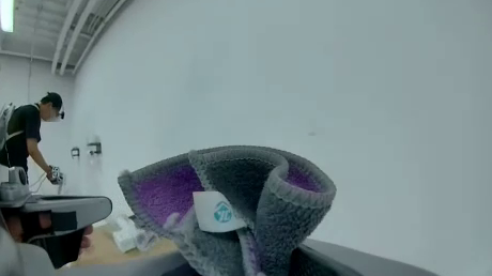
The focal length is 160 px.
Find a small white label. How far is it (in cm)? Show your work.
Pixel: (215, 211)
Opposite edges: (217, 191), (221, 232)
Apparent size = sqrt((221 - 217)^2 + (232 - 191)^2) = 41 px
Actual size: about 1.9 cm
Distance = focal length * actual size / apparent size = 160 * 1.9 / 41 = 7.4 cm
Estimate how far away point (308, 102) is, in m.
0.459
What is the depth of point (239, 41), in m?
0.531
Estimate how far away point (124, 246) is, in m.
0.447
